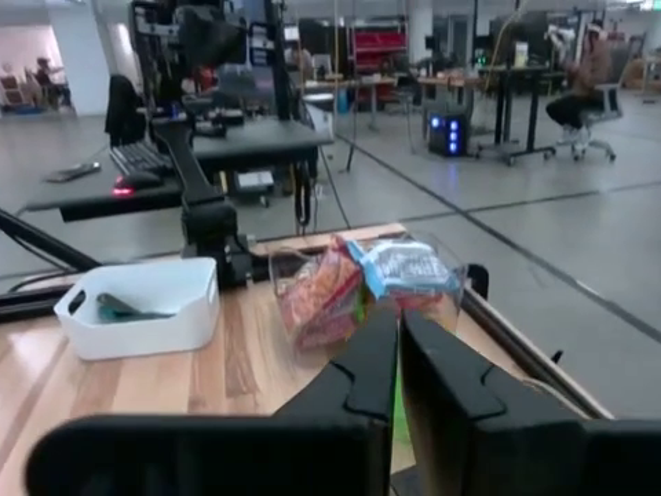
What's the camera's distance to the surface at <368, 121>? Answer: It's roughly 605 centimeters from the lens.
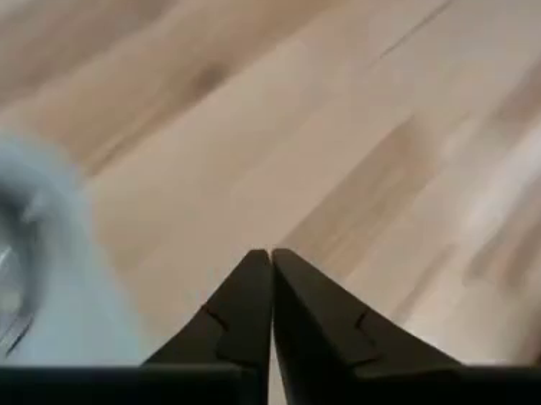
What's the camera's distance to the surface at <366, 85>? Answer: It's roughly 29 centimeters from the lens.
